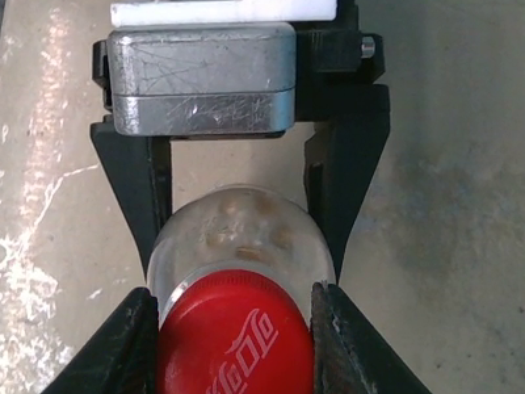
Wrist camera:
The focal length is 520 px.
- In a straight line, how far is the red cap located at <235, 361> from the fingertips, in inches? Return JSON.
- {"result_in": 0.4}
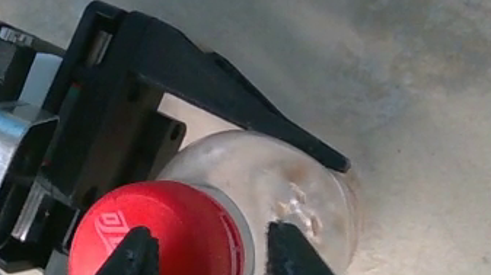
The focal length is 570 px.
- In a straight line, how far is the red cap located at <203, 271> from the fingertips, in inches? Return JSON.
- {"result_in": 0.3}
